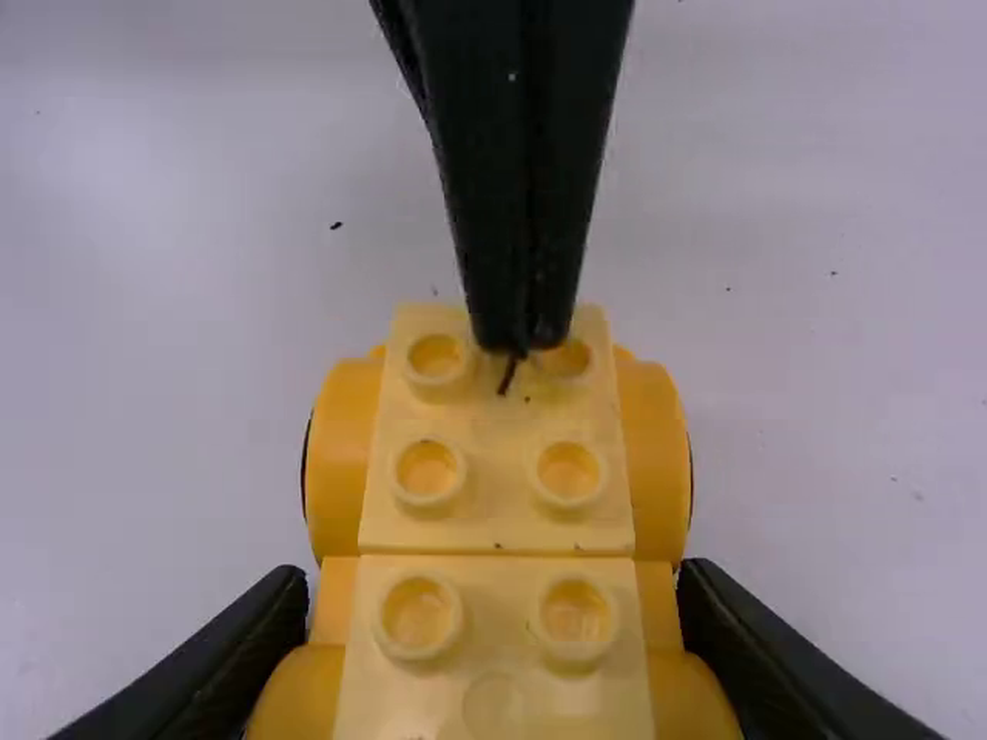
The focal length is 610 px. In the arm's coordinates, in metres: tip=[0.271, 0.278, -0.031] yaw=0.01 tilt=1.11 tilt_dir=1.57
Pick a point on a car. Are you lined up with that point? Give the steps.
Car: at (497, 464)
Spot straight below the gripper: (499, 598)
Error right in the picture ≈ 0.000 m
Error up in the picture ≈ 0.005 m
Picture right, in the arm's axes = (cos(yaw), sin(yaw)) = (cos(0.01), sin(0.01)) = (1.000, 0.010)
Picture up, in the arm's axes = (-sin(yaw), cos(yaw)) = (-0.010, 1.000)
Move = error right · picture right + error up · picture up = 0.000 · (1.000, 0.010) + 0.005 · (-0.010, 1.000) = (0.000, 0.005) m
Goal = tip + move = (0.271, 0.278) + (0.000, 0.005) = (0.271, 0.283) m
Distance to move = √(0.000² + 0.005²) = 0.005 m
Lined up (within 0.02 m)? 0.005 < 0.02, so yes
